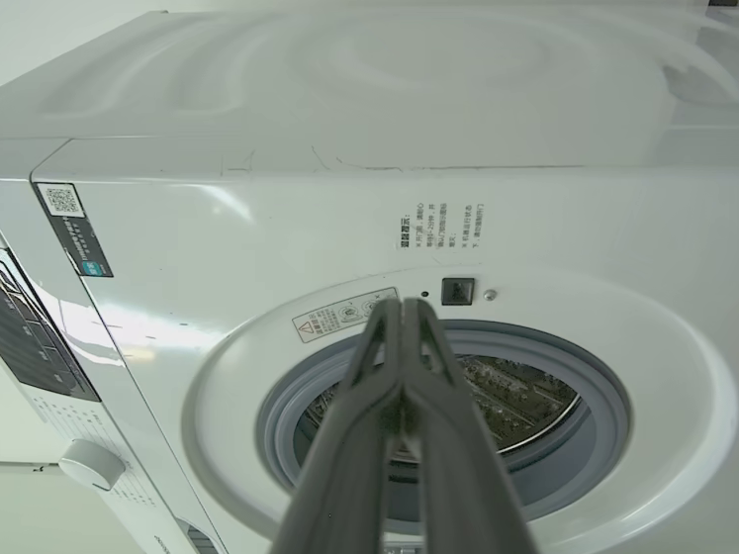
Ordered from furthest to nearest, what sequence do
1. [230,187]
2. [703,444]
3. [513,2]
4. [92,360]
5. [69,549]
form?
[69,549] > [513,2] > [703,444] > [92,360] > [230,187]

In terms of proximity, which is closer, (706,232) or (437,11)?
(706,232)

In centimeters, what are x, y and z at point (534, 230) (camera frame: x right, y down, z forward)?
(9.4, -2.7, 27.5)

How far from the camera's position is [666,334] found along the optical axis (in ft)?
1.134

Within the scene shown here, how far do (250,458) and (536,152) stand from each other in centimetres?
37.9

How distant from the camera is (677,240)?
0.275 metres

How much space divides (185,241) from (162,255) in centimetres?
2.0

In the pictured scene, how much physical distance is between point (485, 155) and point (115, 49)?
0.409 metres

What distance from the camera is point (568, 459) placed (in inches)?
19.86

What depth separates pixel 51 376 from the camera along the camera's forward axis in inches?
15.42

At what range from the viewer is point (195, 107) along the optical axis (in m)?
0.343

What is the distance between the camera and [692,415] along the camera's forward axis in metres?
0.407

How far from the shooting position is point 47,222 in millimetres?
289

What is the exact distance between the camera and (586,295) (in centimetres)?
32.7

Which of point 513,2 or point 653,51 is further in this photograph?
point 513,2

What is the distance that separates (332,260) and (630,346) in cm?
23.8

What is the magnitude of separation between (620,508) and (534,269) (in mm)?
382

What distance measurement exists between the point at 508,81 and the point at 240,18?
1.290 ft

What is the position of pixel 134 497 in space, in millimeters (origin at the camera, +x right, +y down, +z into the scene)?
(-243, 227, 507)

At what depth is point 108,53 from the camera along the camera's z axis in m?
0.471

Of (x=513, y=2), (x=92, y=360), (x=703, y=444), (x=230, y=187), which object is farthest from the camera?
(x=513, y=2)

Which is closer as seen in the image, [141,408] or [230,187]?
[230,187]

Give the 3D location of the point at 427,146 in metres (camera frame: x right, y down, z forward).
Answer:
(0.033, -0.075, 0.281)
